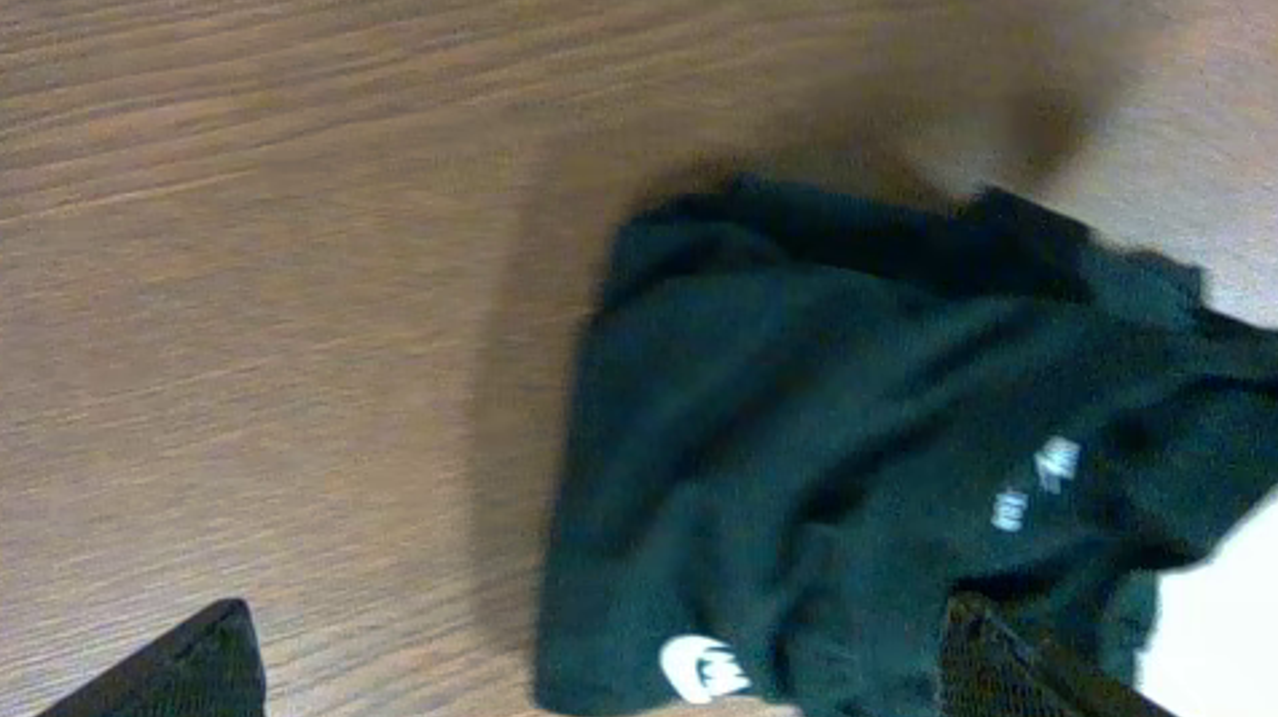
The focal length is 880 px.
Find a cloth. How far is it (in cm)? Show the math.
Position in the image: (916, 404)
Edges: (569, 422), (1238, 520)
Apparent size = sqrt((1238 - 569)^2 + (520 - 422)^2) = 676 px
Physical size ≈ 16.2 cm
Distance from the camera = focal length * physical size / apparent size = 880 * 16.2 / 676 = 21.1 cm
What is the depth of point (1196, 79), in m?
0.273
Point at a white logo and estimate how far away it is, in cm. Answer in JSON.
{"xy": [696, 659], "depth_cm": 23.4}
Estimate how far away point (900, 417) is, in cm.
21.0
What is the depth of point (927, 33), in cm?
26.3
